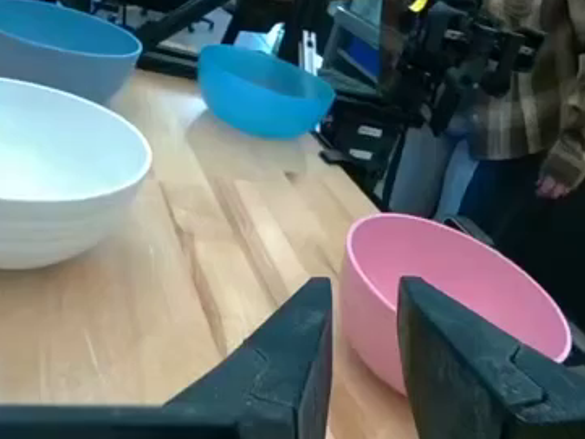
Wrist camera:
Which is nearer in depth, the spot at (169, 15) or the spot at (582, 287)?
=> The spot at (169, 15).
In this picture, how far from the camera is the spot at (201, 268)? Use inches. No need to be exact.
=> Approx. 14 inches.
Can you see whether the spot at (284, 378) or the spot at (260, 73) is farther from the camera?
=> The spot at (260, 73).
What distance is there between the spot at (582, 287) and the spot at (380, 222)? Use inches. No need to be exact.
=> Approx. 45 inches.
